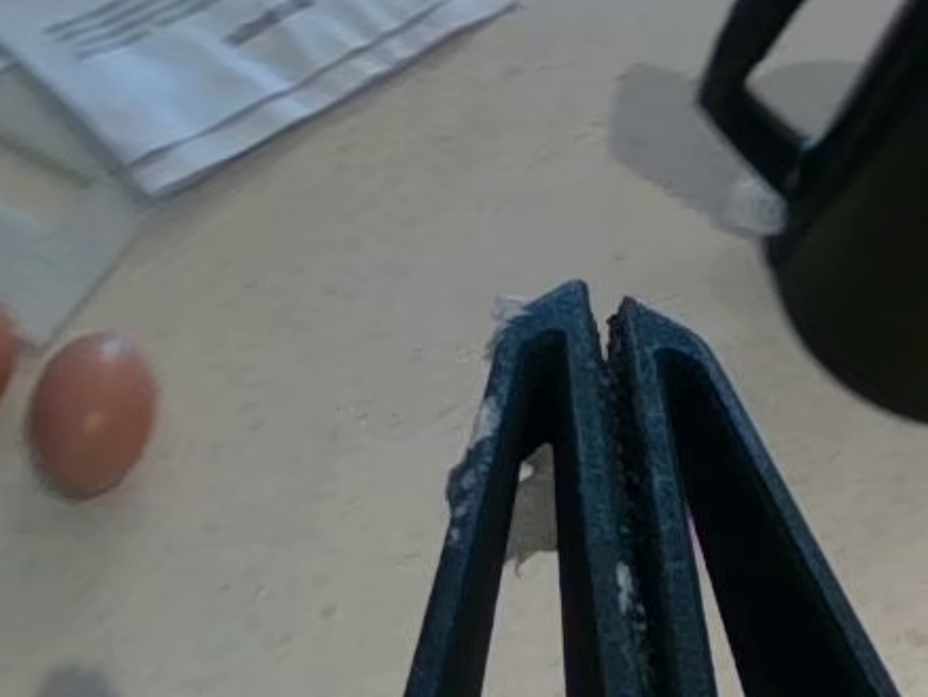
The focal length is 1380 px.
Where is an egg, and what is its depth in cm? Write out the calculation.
Pixel: (92, 403)
Edges: (61, 491), (122, 339)
Apparent size = √((122 − 61)² + (491 − 339)²) = 164 px
Physical size ≈ 5.8 cm
Depth = focal length × physical size / apparent size = 1380 × 5.8 / 164 = 48.8 cm
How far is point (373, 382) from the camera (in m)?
0.544
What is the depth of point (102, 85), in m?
0.589
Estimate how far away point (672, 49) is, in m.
0.660
